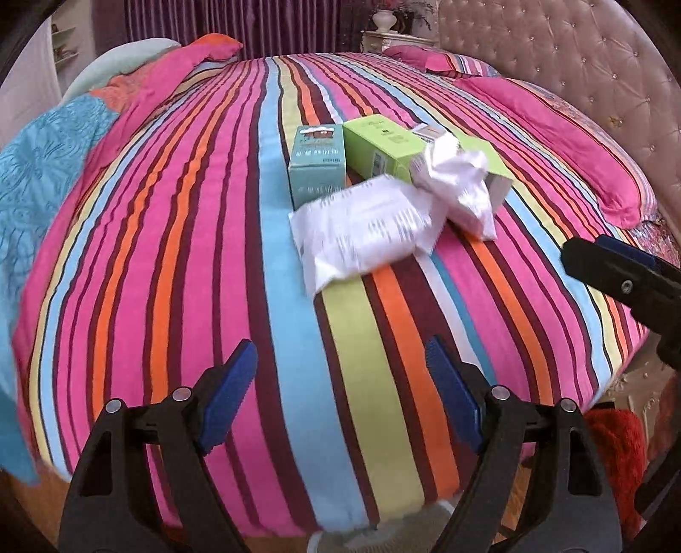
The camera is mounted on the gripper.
how far away is the bed seen at (178,238) from the crumpled white paper wad seen at (455,179) -> Best guess: 23.6cm.
Tell me how far into the scene the bed seen at (178,238) sits, measured from the camera. -> That's 21.1cm.
Camera distance of pixel (247,205)? -> Estimated at 23.5cm.
